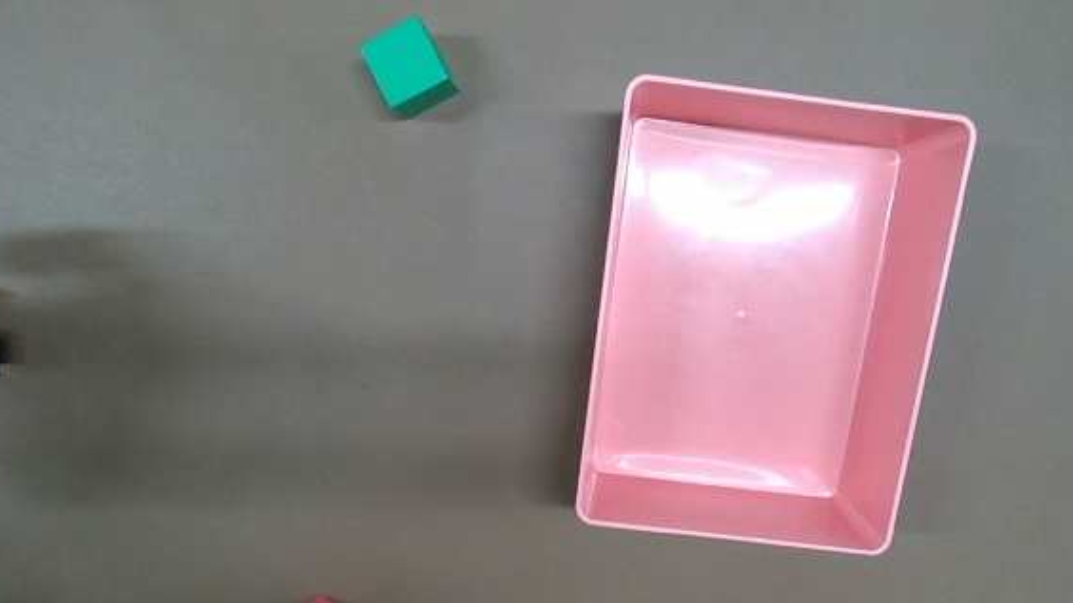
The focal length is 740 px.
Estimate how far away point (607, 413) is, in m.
0.643
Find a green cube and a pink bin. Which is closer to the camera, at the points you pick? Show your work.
Green cube: at (406, 61), depth ≈ 53.2 cm
Pink bin: at (786, 223), depth ≈ 60.4 cm
Depths: 53.2 < 60.4
Answer: green cube
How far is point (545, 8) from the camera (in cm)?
57.2
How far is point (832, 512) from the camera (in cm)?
62.9
